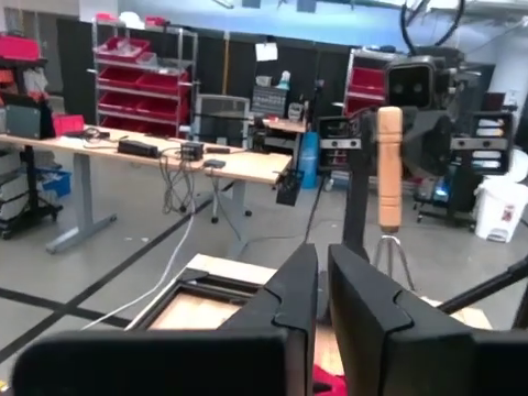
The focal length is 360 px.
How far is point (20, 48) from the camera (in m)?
2.452
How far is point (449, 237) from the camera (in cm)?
369.3
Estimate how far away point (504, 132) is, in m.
0.317
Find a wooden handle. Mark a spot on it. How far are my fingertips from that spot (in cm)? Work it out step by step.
Where the fingertips would meet: pixel (324, 263), depth ≈ 11.0 cm
Wooden handle: pixel (387, 165), depth ≈ 28.0 cm
Forward = object depth − fingertip depth = 28.0 − 11.0 = 17.0 cm
Right of the fingertips ≈ 6.6 cm
Down from the fingertips ≈ -4.7 cm
Straight-line distance = √(forward² + right² + down²) = √(17.0² + 6.6² + (-4.7)²) = 18.8 cm
